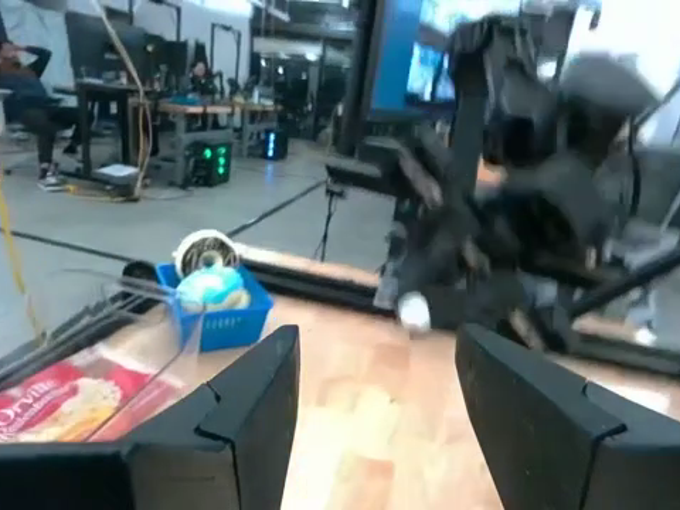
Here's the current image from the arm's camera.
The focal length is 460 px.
Query: Next: pixel (405, 193) or pixel (611, 346), which is closer to the camera?
Options: pixel (405, 193) | pixel (611, 346)
Result: pixel (405, 193)
Query: Check if pixel (585, 206) is closer to camera than pixel (173, 61).
Options: No | Yes
Result: Yes
Query: From the camera, how far is pixel (442, 370)?
Options: 21.7 inches | 47.6 inches | 32.1 inches | 14.6 inches
Result: 21.7 inches
Query: How far do you reckon pixel (339, 352) is from pixel (173, 61)?
Options: 334.2 inches | 181.6 inches | 53.7 inches | 98.7 inches
Result: 181.6 inches
Query: I'd like the distance from the camera to pixel (339, 352).
Options: 21.9 inches | 36.5 inches | 13.2 inches
Result: 21.9 inches
Query: For this image, determine the depth of pixel (411, 293).
Options: 5.5 inches | 11.5 inches
Result: 11.5 inches
Query: How much distance lies between pixel (585, 206) and pixel (611, 346), point to point?
Options: 7.0 inches | 11.0 inches | 17.3 inches | 27.2 inches
Result: 17.3 inches
